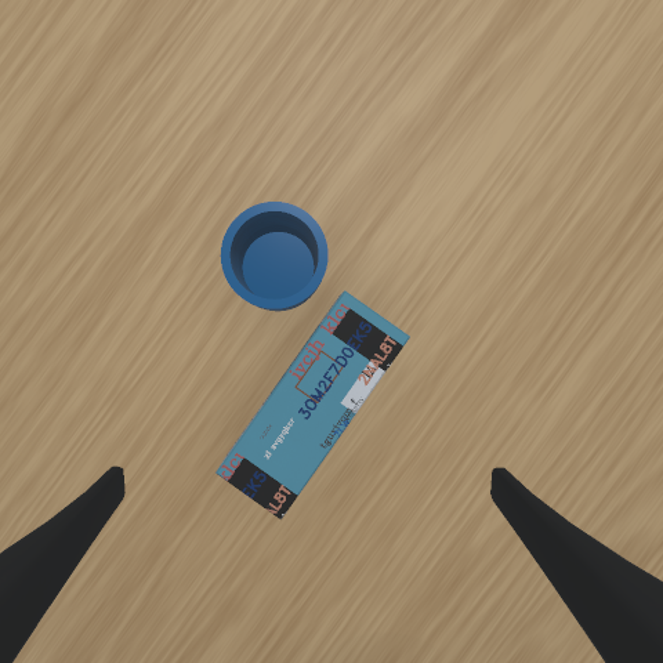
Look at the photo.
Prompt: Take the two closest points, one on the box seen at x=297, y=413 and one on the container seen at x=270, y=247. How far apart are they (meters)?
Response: About 0.010 metres.

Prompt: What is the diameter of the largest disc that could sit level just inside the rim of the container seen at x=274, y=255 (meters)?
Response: About 0.038 metres.

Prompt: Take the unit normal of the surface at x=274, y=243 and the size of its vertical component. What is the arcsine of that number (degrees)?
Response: About 90 degrees.

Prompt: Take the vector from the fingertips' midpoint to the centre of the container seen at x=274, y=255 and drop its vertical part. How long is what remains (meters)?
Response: About 0.076 metres.

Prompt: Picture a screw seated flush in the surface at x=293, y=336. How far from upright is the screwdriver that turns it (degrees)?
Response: About 0 degrees.

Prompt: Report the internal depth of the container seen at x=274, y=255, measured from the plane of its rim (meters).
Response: About 0.033 metres.

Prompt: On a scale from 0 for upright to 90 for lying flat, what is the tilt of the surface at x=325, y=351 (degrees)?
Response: About 90 degrees.

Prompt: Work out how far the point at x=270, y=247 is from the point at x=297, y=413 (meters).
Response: About 0.085 metres.

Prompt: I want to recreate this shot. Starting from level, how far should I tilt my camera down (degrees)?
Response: About 86 degrees.

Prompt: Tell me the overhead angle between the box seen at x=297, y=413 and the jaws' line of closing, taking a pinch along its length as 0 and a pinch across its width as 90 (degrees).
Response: About 54 degrees.

